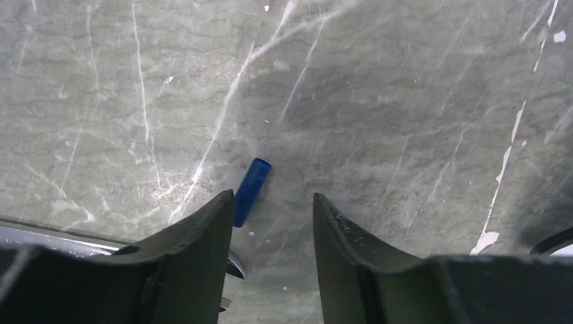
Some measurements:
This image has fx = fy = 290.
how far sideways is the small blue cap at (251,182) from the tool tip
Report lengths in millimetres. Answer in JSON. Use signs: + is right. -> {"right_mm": -13}
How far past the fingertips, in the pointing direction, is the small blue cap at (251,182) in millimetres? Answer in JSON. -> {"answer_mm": 14}
